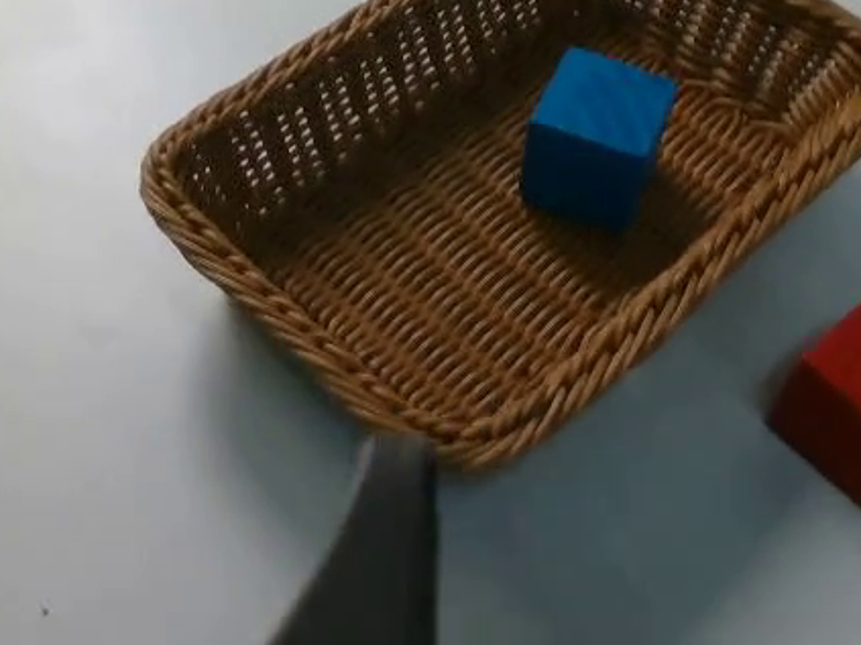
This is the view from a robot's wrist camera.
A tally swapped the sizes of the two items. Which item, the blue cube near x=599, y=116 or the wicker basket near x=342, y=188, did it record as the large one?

The blue cube.

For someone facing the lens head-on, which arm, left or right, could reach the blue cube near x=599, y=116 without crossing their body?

Left.

